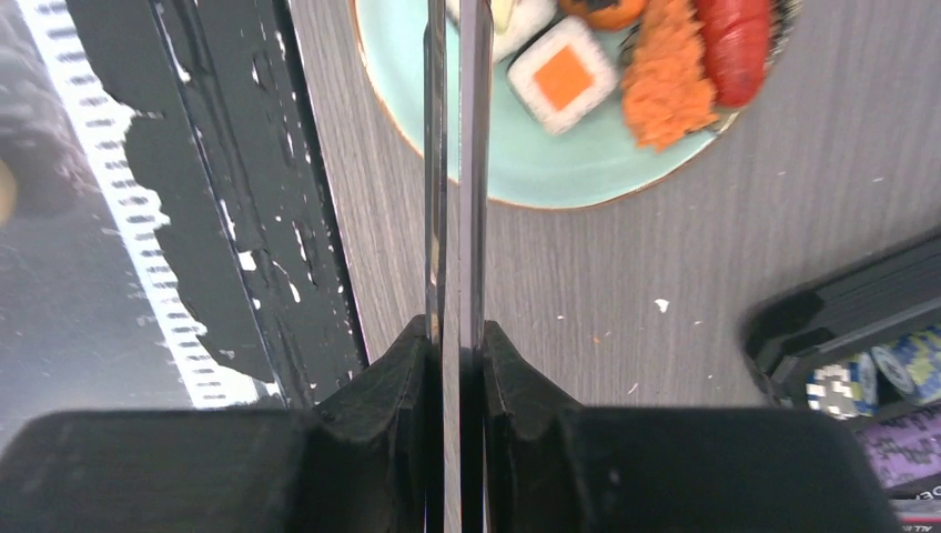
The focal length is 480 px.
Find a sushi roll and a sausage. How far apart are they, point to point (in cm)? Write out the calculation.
Sushi roll: at (563, 77), depth ≈ 21.7 cm
Sausage: at (734, 38), depth ≈ 20.1 cm
Offset across the image ≈ 7.0 cm
Depth offset = 21.7 - 20.1 = 1.6 cm
Distance = sqrt(offset across the image^2 + depth offset^2) = sqrt(7.0^2 + 1.6^2) = 7.2 cm
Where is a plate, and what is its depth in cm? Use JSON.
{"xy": [569, 171], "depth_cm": 24.5}
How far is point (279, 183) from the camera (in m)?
0.273
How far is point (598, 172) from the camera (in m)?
0.244
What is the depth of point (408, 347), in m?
0.114
